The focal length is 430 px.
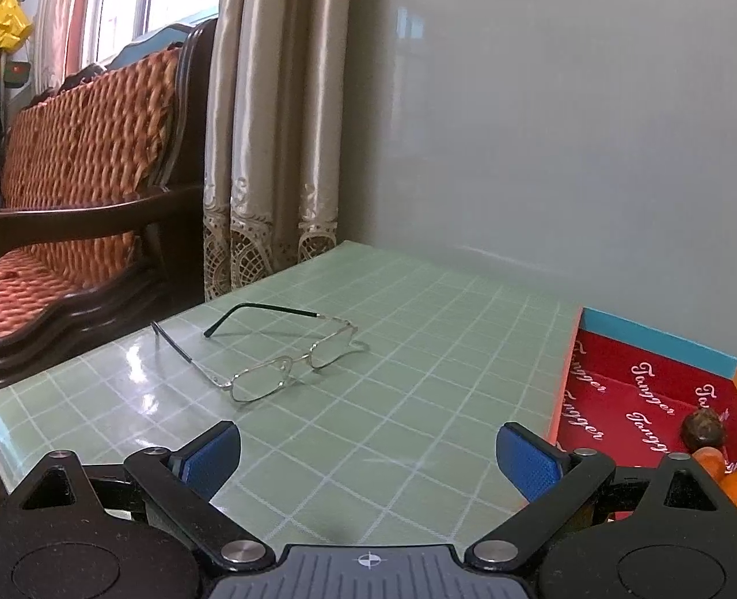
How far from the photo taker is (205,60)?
642 millimetres

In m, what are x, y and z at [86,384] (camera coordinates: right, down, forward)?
(-0.213, 0.061, 0.270)

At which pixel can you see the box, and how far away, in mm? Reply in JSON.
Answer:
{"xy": [618, 381], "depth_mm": 338}

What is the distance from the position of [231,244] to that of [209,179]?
11.0 cm

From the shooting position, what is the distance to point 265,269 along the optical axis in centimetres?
65.2

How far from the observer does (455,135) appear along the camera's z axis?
58.3 cm

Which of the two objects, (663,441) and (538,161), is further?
(538,161)

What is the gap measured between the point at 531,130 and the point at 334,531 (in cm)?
53.5

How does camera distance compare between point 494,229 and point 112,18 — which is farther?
point 112,18

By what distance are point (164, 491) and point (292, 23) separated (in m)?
0.671

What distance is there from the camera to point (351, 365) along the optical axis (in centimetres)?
33.8

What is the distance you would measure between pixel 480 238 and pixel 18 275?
1097mm

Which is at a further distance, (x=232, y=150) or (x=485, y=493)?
(x=232, y=150)

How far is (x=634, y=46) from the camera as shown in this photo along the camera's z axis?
40.7 cm

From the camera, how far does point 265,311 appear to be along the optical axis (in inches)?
16.21

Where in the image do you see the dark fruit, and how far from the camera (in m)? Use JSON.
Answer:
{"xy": [703, 428], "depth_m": 0.242}

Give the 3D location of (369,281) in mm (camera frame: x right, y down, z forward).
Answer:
(2, -22, 514)

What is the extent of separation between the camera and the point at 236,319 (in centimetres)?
38.8

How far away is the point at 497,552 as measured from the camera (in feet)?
0.190

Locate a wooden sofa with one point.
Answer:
(54,203)
